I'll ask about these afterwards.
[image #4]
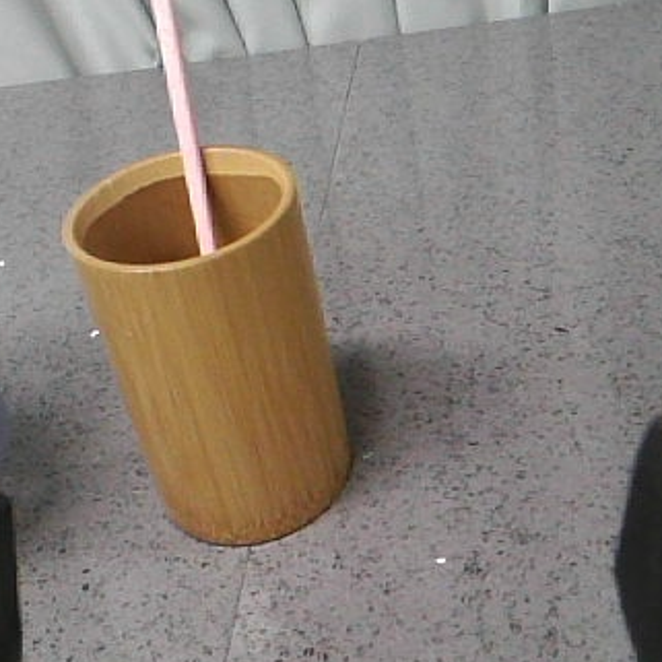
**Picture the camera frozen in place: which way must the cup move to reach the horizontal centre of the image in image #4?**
right

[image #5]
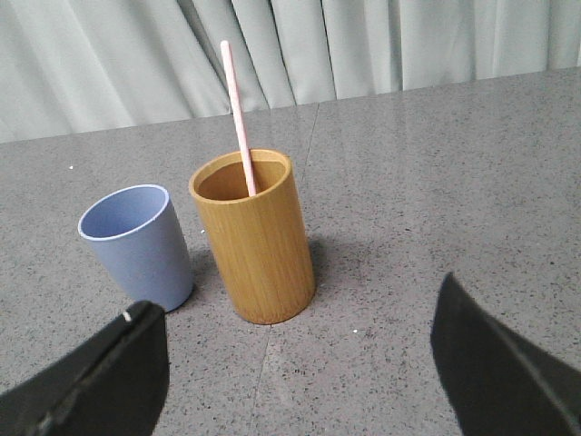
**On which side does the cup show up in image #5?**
left

